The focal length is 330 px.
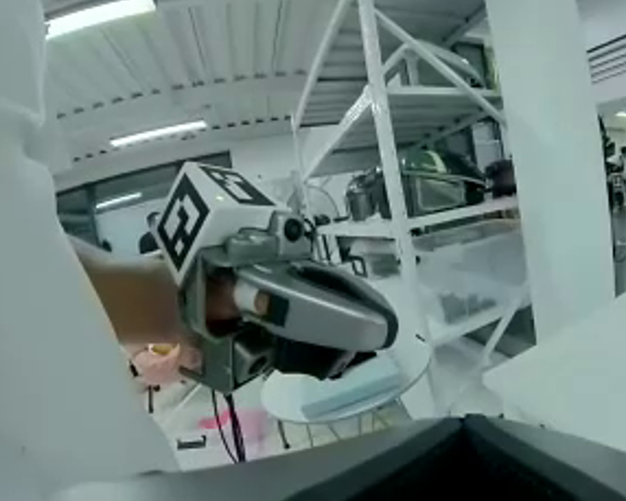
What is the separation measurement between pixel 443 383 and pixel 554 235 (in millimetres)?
659

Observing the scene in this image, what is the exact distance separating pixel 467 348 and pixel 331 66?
172.0cm

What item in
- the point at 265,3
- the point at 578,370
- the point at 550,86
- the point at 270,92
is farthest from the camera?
the point at 270,92

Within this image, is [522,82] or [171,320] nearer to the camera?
[171,320]

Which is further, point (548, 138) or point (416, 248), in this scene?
point (416, 248)

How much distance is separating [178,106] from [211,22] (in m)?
1.683

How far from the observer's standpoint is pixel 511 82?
90.6 centimetres

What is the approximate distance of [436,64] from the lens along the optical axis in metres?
0.970

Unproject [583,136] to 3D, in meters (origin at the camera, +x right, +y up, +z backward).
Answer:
(0.837, 0.402, -0.800)

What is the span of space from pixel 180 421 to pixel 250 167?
451.2 centimetres

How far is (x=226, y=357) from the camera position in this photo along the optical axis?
25.5 centimetres

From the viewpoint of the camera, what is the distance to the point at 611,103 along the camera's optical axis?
432.6 cm

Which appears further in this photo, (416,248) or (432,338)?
(416,248)

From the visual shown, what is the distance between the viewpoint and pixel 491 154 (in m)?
5.146

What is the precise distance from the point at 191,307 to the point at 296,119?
251.7 centimetres

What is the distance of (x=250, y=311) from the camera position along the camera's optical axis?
0.239 metres

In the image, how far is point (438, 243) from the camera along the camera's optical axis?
4.022 feet

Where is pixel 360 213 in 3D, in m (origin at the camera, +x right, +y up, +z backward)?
(0.255, 0.211, -1.900)

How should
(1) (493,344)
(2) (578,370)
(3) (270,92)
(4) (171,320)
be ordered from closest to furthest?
(4) (171,320)
(2) (578,370)
(1) (493,344)
(3) (270,92)

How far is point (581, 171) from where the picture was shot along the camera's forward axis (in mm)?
814

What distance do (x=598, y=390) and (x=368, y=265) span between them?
176.8 centimetres

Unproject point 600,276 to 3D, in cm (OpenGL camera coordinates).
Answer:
(96.3, -9.2, -83.8)

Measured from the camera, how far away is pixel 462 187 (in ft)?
3.512
